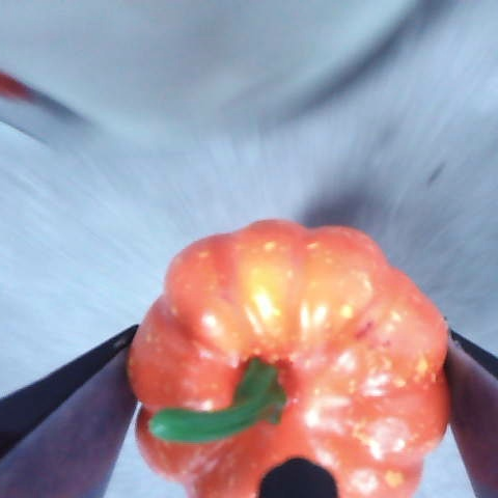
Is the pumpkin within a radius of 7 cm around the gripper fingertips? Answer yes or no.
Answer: Yes.
